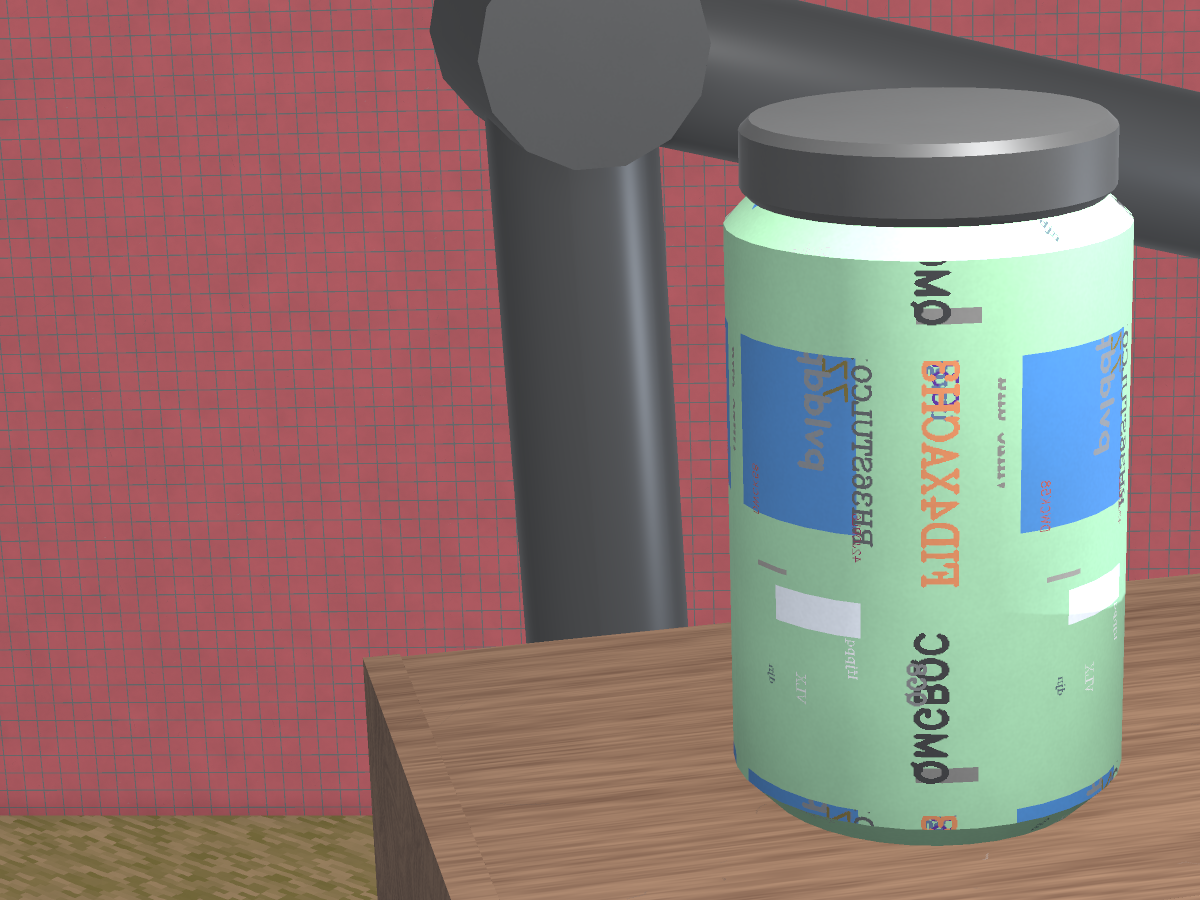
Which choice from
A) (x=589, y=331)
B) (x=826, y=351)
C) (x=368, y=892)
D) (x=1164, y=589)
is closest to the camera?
(x=826, y=351)

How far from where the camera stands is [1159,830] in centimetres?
50.9

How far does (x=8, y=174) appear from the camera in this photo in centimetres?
389.9

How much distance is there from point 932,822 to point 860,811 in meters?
0.014

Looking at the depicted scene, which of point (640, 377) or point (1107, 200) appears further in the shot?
point (640, 377)

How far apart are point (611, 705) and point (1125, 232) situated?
163mm

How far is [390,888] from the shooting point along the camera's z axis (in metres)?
0.597

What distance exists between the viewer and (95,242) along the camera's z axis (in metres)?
3.919

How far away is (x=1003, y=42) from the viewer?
3744 mm

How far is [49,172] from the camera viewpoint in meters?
3.894

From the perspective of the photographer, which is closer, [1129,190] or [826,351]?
[826,351]

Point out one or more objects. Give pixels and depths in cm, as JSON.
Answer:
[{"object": "jar", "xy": [928, 459], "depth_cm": 47.8}]

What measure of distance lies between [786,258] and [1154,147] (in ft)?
1.046

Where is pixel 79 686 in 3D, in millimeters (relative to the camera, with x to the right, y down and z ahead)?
(-810, 368, 4120)

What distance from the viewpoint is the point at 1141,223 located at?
77.9cm

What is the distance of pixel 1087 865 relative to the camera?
0.495 metres

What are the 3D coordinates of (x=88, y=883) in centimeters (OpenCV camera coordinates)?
(-76.1, 64.5, 394.1)

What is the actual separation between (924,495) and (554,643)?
16.0 cm
